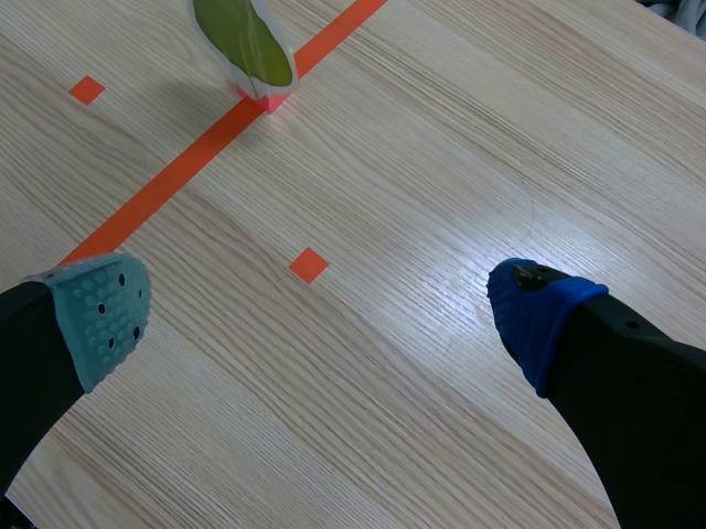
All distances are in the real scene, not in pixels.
Q: Compute the norm of the vector from the spot at (268, 116) to the spot at (467, 494). No need to be exact. Reply in plain English.
A: Taking depth into account, the spot at (268, 116) and the spot at (467, 494) are 29 centimetres apart.
Q: is the spot at (268, 116) more distant from the lens than the standing leaf card at pixel (245, 45)
True or false?
A: True
Q: depth of the spot at (637, 201)
No need to be exact. Reply in plain English.
A: The distance between the lens and the spot at (637, 201) is 33 centimetres.
Q: Estimate the distance from the camera to the spot at (467, 494). No need to be exact. Reply in plain English.
A: The distance from the camera to the spot at (467, 494) is 26 centimetres.
